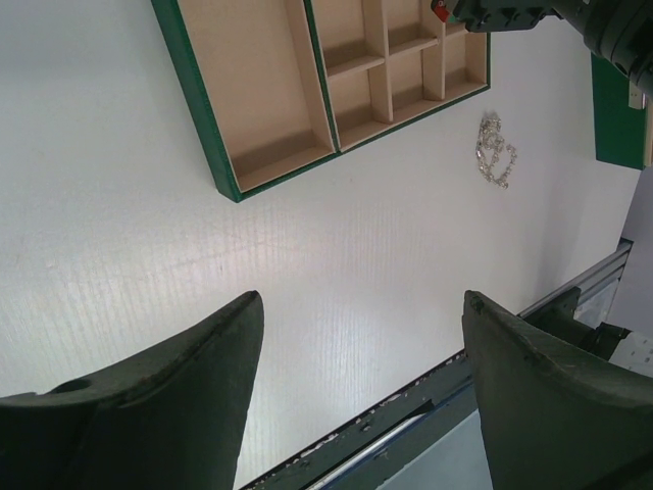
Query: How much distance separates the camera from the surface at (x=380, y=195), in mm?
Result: 325 mm.
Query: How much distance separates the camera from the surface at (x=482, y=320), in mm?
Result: 121 mm.
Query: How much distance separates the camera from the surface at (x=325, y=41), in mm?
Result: 243 mm.
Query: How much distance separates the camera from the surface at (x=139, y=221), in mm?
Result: 229 mm.
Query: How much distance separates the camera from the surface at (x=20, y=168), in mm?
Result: 193 mm.
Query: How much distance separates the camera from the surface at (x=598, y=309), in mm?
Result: 775 mm.
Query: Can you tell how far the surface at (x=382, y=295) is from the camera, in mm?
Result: 368 mm.
